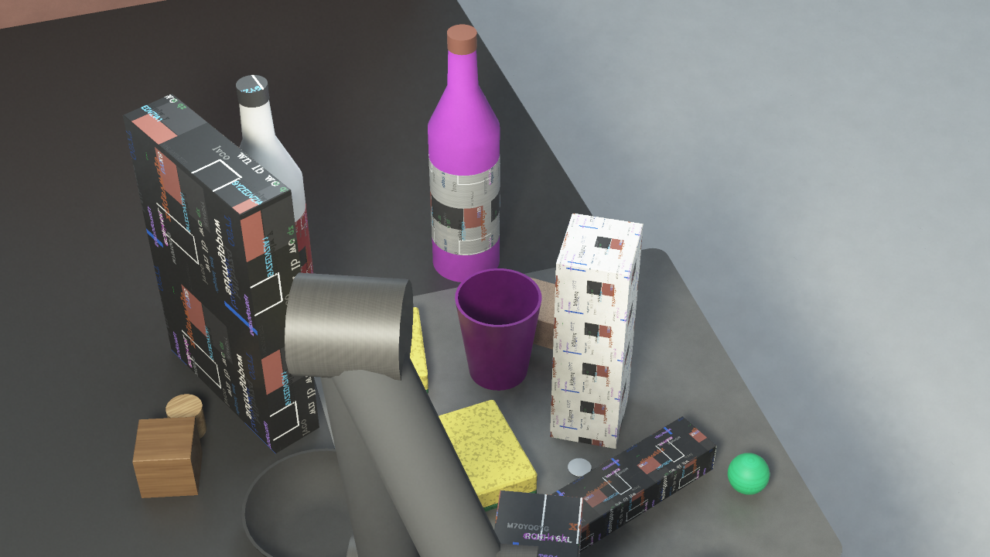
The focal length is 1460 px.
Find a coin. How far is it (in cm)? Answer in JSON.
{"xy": [578, 467], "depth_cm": 142.4}
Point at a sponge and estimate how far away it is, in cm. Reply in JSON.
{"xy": [489, 452], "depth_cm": 140.2}
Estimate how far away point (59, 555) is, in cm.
134.9
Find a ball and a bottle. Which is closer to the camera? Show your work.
Ball: at (749, 473), depth: about 137.5 cm
Bottle: at (464, 167), depth: about 152.4 cm
Comparison: 137.5 < 152.4
Closer to the camera: ball
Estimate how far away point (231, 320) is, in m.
1.369
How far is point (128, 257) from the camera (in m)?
1.664
